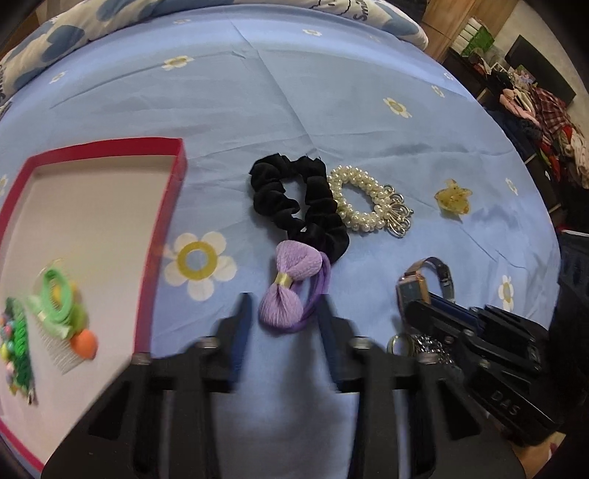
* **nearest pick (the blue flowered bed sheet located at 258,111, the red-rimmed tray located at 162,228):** the red-rimmed tray
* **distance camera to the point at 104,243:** 12.5 cm
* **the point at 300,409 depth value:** 10.9 cm
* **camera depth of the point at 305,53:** 28.5 cm
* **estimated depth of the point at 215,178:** 16.2 cm
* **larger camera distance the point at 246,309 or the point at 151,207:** the point at 151,207
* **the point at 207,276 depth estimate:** 13.3 cm
